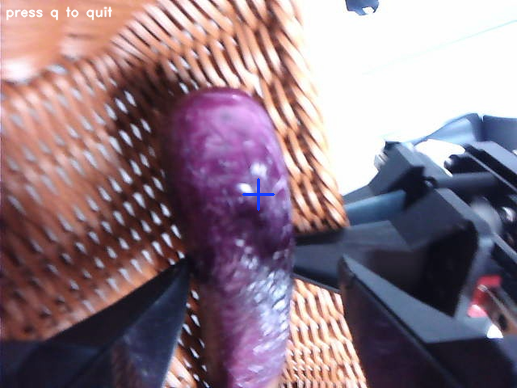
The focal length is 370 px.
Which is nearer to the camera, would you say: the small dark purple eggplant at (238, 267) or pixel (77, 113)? the small dark purple eggplant at (238, 267)
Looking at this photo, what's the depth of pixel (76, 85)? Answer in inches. about 4.9 inches
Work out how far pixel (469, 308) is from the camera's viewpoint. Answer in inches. about 5.1 inches
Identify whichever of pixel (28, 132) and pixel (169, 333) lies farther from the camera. pixel (28, 132)
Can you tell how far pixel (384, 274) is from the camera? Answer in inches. about 5.2 inches
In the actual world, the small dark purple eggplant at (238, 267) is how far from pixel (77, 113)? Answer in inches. about 3.1 inches
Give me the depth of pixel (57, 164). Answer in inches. about 4.9 inches
